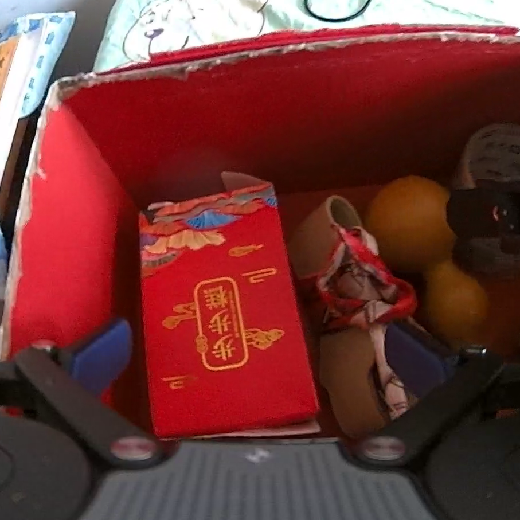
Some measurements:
Which vertical line of a 3x3 composition grid lies farther from the yellow toy: left or right? -> Left
Suppose a detector swapped the horizontal pixel positions of the yellow toy and the packet located at (225, 315), with x growing rightward. Would the x-value it gives the yellow toy be too small or too large? -> Too small
